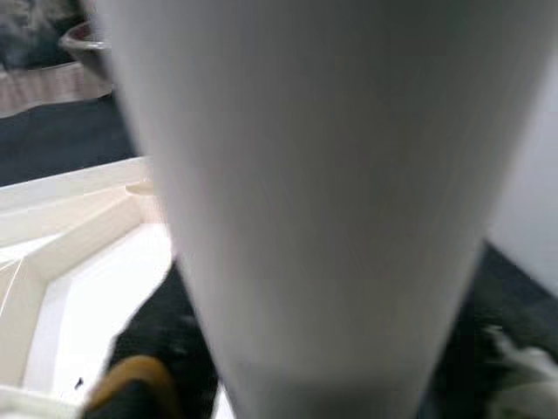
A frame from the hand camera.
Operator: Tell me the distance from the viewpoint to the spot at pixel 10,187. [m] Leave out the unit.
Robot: 0.326
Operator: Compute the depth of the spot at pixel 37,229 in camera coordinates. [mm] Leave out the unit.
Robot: 313
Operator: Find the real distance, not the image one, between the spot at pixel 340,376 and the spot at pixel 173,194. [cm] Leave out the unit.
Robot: 4.5
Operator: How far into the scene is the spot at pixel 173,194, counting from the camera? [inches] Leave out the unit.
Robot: 2.1
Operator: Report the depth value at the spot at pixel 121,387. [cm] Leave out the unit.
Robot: 5.9
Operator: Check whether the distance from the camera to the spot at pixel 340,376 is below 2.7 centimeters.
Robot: no
